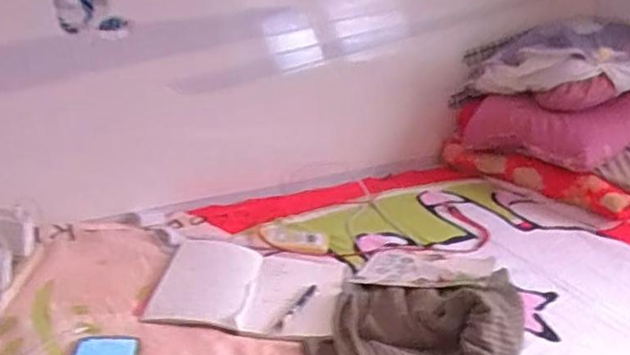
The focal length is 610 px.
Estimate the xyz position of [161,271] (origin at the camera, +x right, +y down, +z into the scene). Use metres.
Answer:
(-0.235, 0.143, 0.950)

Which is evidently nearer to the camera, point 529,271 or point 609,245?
point 529,271

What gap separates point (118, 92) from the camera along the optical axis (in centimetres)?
114.6

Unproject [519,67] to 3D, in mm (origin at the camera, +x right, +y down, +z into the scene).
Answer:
(433, -234, 1283)

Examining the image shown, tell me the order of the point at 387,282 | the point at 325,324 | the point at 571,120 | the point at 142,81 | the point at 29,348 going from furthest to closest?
the point at 571,120, the point at 142,81, the point at 387,282, the point at 325,324, the point at 29,348

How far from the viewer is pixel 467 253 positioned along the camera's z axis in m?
1.08

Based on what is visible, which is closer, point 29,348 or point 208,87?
point 29,348

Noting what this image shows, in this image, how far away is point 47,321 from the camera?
812mm

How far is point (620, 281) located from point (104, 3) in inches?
41.01

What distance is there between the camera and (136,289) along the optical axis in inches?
35.60

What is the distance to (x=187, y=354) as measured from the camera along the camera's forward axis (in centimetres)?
79.1

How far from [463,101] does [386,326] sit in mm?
792

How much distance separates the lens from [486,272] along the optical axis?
95.7cm

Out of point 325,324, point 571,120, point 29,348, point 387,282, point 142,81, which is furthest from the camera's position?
point 571,120

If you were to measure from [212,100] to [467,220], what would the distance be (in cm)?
57.6

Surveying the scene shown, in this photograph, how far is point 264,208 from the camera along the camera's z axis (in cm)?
122.9

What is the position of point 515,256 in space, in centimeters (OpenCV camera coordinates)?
(35.5, 13.9, 107.0)

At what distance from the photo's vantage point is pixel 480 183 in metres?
1.37

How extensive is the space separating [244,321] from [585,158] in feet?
2.55

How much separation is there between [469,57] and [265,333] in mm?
960

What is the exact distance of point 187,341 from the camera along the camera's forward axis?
2.673 feet

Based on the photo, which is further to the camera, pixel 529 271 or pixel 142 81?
pixel 142 81

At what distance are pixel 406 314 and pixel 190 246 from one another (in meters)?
0.38
